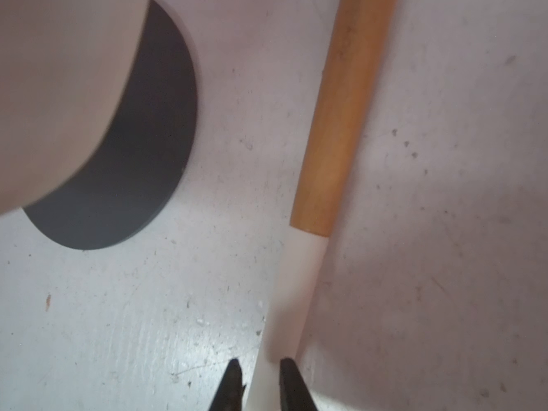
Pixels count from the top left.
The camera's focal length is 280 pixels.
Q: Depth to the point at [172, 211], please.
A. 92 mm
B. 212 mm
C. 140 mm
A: C
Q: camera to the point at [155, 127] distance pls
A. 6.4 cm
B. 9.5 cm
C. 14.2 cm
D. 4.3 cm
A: C
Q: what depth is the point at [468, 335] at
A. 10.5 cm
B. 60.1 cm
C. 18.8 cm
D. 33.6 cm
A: A
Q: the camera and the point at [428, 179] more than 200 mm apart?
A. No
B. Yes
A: A
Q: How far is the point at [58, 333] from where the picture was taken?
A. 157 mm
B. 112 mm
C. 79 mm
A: A
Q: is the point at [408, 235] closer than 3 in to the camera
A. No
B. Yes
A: A
